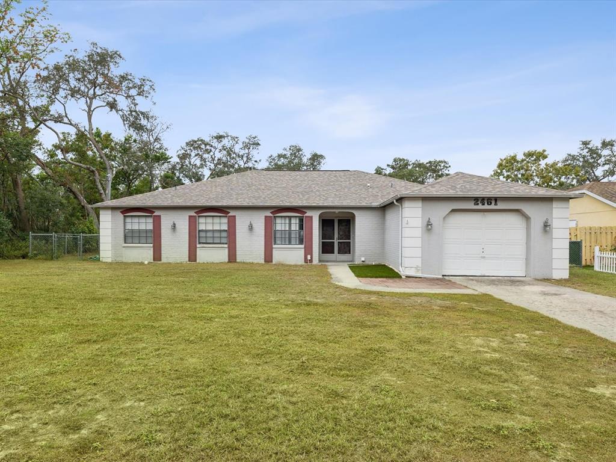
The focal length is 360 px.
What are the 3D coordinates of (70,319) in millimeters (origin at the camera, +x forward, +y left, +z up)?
(5926, 3940, -1463)

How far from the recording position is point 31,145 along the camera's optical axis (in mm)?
21281

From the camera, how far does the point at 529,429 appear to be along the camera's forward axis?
8.89 feet

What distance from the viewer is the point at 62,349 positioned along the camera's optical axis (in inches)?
175

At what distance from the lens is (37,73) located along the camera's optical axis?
81.6ft

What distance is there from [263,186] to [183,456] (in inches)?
652

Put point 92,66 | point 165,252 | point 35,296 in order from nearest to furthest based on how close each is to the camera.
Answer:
point 35,296 → point 165,252 → point 92,66

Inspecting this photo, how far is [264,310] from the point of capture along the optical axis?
21.9 ft

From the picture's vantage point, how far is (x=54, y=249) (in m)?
18.1

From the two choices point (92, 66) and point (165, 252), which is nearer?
point (165, 252)

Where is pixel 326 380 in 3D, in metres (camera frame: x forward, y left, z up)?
(3.58, -0.18, -1.50)

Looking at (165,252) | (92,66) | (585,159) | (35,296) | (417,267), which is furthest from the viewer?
(585,159)

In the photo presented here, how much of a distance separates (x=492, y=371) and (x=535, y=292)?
660cm

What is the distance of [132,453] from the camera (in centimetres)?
239

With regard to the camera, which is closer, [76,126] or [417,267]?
[417,267]

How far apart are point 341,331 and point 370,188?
13.5 meters

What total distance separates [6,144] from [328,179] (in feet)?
59.8

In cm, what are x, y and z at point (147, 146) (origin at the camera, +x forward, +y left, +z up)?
(3366, 1512, 797)

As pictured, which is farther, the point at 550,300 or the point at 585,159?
the point at 585,159

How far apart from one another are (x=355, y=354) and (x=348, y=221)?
1341 cm

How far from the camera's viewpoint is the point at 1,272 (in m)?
12.3

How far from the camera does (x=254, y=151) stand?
144ft

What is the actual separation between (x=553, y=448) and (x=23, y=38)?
28.9 m
